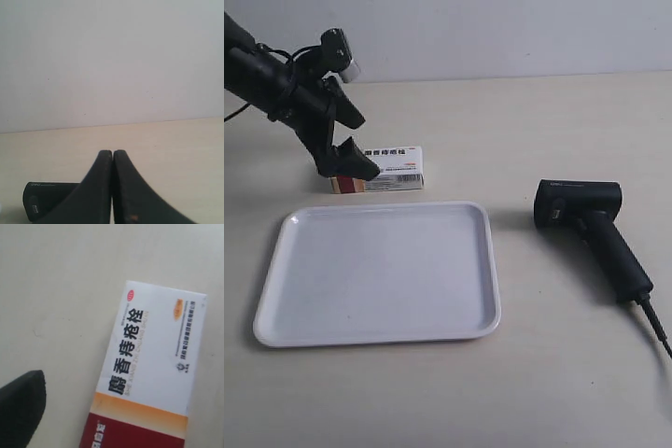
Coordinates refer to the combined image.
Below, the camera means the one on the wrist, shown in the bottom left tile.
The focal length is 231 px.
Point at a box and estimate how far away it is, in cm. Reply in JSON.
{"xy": [152, 365], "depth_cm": 13.7}
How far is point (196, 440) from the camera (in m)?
0.160
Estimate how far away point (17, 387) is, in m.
0.095
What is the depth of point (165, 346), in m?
0.139
